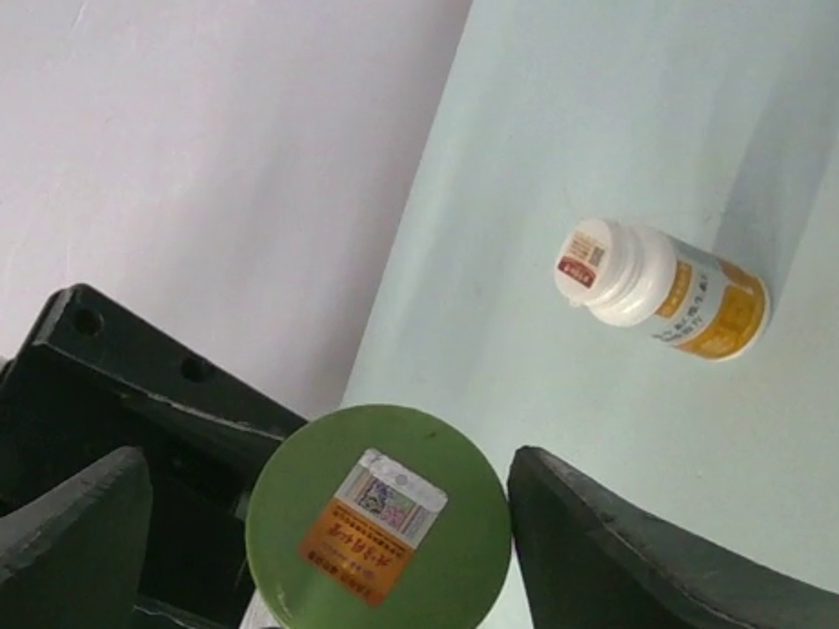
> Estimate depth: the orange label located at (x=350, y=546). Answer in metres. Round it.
0.14 metres
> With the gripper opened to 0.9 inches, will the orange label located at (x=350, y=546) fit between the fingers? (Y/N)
Y
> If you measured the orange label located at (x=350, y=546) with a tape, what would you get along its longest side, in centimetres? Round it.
2 centimetres
